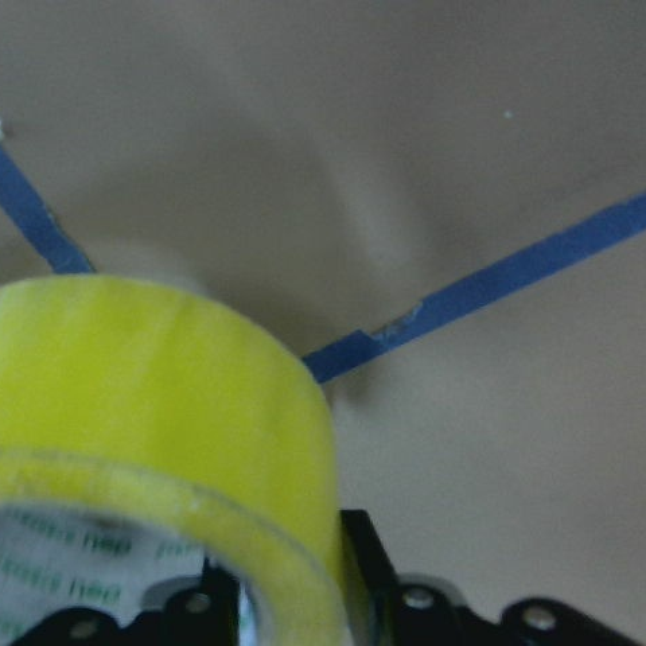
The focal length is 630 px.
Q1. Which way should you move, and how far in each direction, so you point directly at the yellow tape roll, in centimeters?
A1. 3.4 centimetres left, then 5.1 centimetres up

